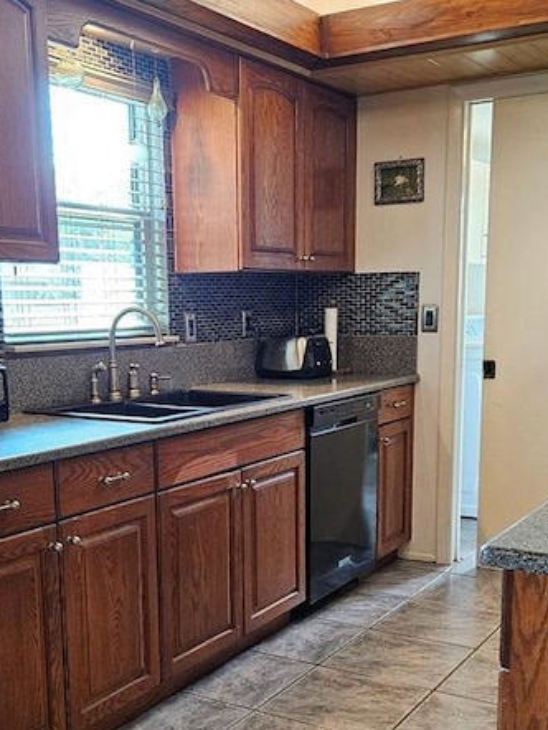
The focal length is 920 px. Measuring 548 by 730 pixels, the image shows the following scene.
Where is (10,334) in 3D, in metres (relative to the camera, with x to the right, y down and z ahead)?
(-0.86, -0.10, 3.04)

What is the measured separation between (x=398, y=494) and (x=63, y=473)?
2278 millimetres

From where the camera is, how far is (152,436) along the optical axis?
8.76ft

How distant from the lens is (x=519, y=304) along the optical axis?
4.28m

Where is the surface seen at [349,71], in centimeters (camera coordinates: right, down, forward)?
(31, -119, 399)

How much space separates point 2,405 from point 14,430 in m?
0.19

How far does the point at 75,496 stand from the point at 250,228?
163 centimetres

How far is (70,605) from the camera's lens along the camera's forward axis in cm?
238

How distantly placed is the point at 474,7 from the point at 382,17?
36 cm

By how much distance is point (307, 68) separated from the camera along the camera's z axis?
13.0ft

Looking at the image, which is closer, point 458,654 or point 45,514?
point 45,514

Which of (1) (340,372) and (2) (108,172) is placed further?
(1) (340,372)

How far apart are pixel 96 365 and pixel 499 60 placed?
2052 millimetres

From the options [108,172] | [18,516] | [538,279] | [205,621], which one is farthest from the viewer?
[538,279]

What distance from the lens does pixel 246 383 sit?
157 inches

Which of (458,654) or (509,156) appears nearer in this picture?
(458,654)

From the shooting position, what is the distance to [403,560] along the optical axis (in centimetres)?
446

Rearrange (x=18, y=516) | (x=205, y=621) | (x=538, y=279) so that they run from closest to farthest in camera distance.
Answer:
(x=18, y=516) → (x=205, y=621) → (x=538, y=279)

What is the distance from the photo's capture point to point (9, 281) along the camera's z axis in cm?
303

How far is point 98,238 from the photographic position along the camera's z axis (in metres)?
3.45

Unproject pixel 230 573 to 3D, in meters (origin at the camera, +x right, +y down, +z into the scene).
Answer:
(-0.15, 0.71, 3.08)

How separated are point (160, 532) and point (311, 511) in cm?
97

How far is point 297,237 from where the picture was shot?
159 inches
